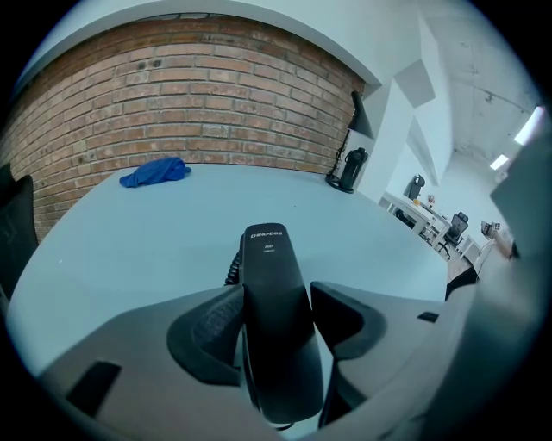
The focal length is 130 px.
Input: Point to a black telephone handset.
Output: (x=274, y=301)
